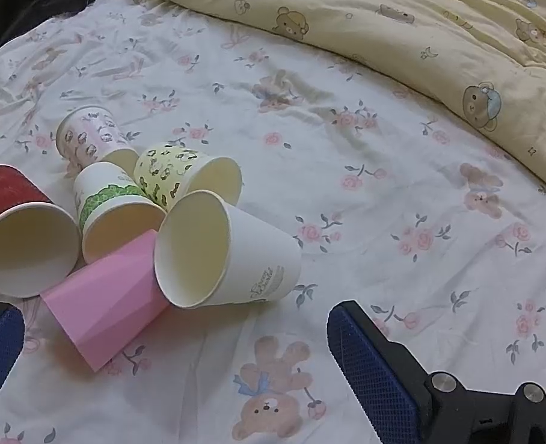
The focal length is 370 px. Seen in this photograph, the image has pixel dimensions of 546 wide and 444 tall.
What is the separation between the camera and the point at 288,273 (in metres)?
0.246

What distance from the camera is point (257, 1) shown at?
0.493 meters

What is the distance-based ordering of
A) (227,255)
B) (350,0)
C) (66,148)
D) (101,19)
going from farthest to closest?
1. (101,19)
2. (350,0)
3. (66,148)
4. (227,255)

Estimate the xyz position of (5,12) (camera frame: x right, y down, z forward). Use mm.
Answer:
(-573, -482, 572)

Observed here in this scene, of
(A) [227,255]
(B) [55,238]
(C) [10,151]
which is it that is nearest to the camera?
(A) [227,255]

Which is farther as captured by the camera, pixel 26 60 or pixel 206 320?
pixel 26 60

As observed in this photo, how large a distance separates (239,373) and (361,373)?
0.159 meters

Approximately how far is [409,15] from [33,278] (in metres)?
0.541

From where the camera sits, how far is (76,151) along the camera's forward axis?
0.997ft

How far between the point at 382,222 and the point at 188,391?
0.207 m

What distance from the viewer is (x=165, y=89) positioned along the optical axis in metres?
0.445

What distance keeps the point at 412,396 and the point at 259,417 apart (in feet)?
0.548

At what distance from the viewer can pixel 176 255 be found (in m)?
0.228

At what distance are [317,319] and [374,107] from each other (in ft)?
0.817

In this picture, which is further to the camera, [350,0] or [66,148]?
[350,0]

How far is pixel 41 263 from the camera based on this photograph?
0.834ft

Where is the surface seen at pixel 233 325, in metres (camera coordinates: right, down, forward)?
(-0.027, 0.075, 0.259)

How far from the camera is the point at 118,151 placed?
0.302 m

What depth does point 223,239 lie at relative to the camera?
20.0cm

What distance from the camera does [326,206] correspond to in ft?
1.086

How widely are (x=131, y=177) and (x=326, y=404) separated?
24.8 centimetres

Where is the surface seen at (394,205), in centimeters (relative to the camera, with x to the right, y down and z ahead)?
(11.2, -1.3, 32.7)

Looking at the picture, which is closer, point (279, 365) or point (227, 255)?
point (227, 255)
